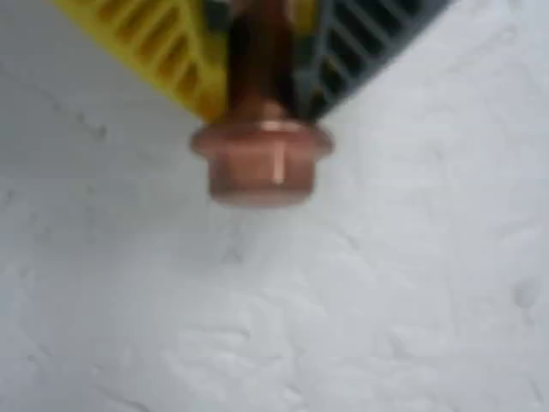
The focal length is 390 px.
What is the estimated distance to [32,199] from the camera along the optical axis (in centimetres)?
15.2

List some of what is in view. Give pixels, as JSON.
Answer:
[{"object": "white foam sheet", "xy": [387, 326]}, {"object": "copper bolt", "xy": [262, 163]}]
